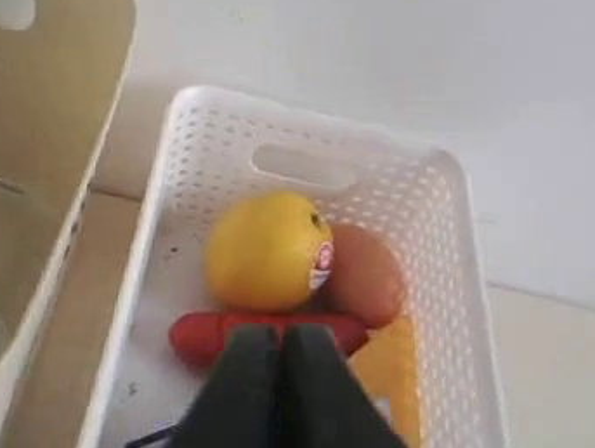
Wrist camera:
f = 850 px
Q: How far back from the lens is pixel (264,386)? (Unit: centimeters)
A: 9.9
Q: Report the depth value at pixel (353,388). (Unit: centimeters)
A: 9.9
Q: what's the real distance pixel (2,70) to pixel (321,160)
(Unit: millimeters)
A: 158
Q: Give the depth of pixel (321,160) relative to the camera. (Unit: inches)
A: 16.8
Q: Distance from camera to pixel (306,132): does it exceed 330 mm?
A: Yep
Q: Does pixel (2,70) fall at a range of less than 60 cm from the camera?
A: Yep
